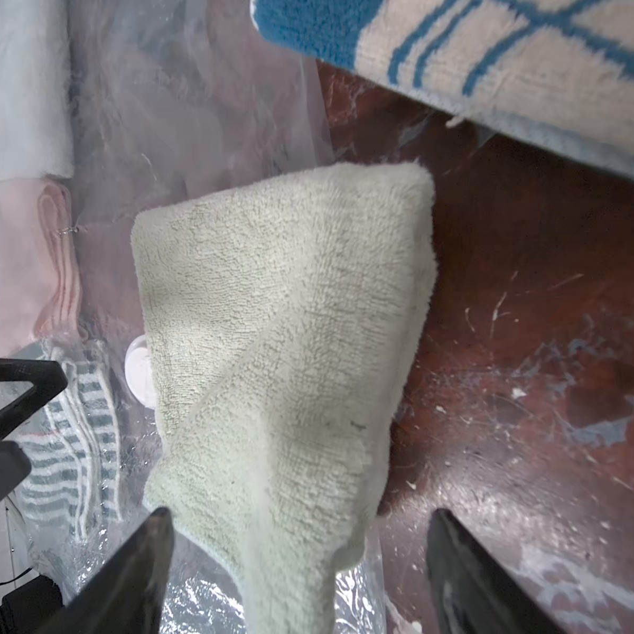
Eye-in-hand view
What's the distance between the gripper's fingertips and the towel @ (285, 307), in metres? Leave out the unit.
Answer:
0.076
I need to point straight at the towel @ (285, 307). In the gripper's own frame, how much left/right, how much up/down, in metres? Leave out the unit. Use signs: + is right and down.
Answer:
-0.007, -0.026
